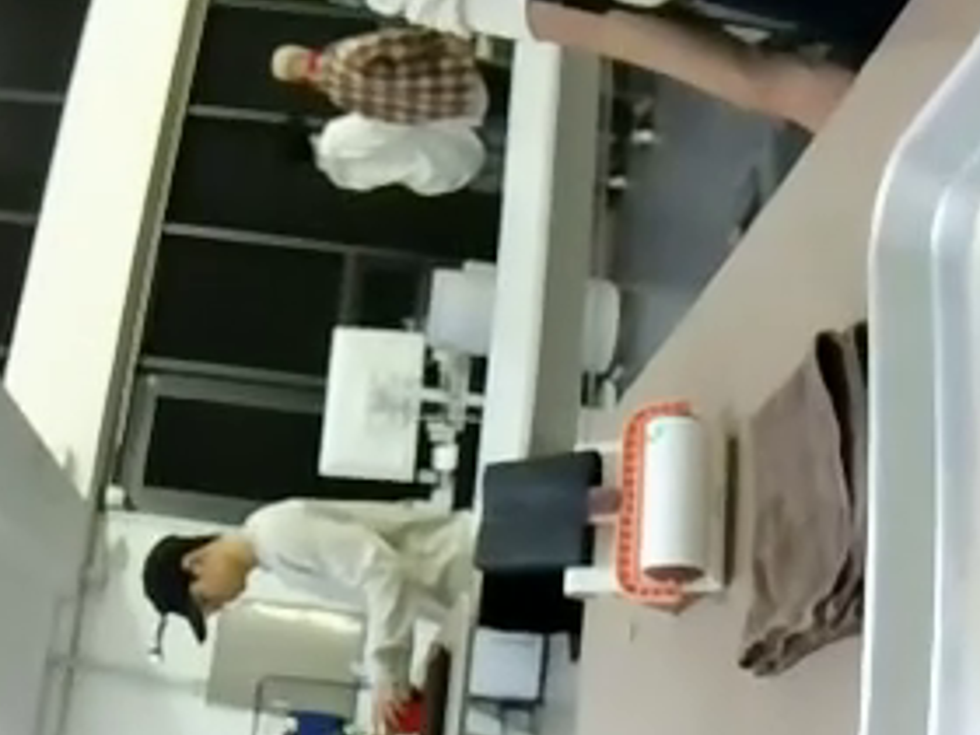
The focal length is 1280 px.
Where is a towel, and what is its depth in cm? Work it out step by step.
Position in the image: (803, 449)
Edge pixels: (802, 660), (806, 359)
Size in the image = √((806 − 802)² + (660 − 359)²) = 301 px
Real size ≈ 15.9 cm
Distance = focal length × real size / size in the image = 1280 × 15.9 / 301 = 67.6 cm
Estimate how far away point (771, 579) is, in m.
0.670
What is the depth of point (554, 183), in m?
2.179
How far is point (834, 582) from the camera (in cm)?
57.1
